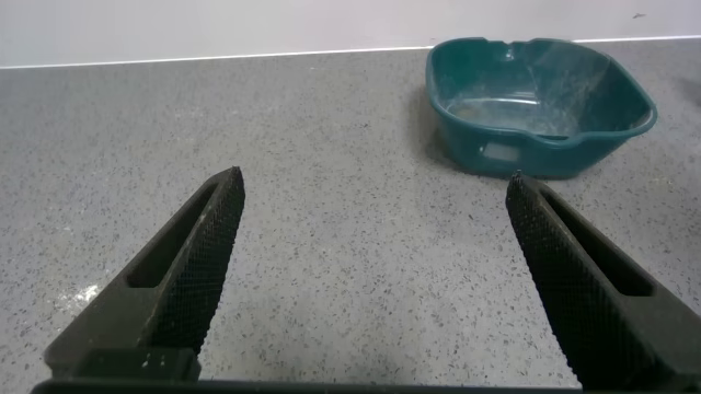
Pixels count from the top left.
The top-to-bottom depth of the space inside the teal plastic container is 71 millimetres.
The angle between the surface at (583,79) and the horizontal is 69 deg.
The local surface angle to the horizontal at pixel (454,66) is 75 deg.
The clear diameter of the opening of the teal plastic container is 200 millimetres.
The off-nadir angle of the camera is 44 deg.
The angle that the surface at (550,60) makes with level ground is 60 deg.
